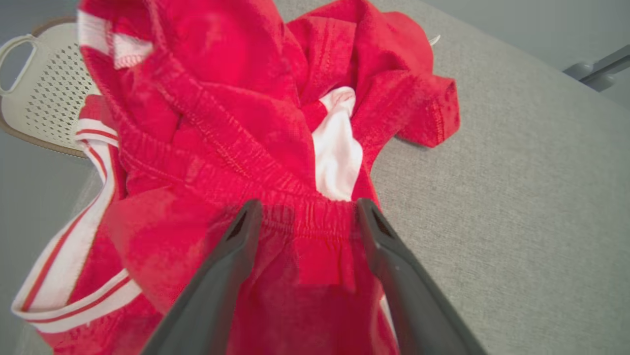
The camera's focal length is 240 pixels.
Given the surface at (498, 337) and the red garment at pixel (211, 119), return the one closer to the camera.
the red garment at pixel (211, 119)
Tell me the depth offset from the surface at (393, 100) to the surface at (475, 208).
About 0.043 meters further away.
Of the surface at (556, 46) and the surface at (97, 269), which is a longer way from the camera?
Farther: the surface at (556, 46)
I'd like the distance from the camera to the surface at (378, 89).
It's about 0.137 meters away.
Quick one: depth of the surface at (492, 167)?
It's 0.194 meters away.
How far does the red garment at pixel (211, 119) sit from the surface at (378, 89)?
Best guess: 0.092 meters.
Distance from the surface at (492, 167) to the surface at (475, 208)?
That's roughly 0.041 meters.
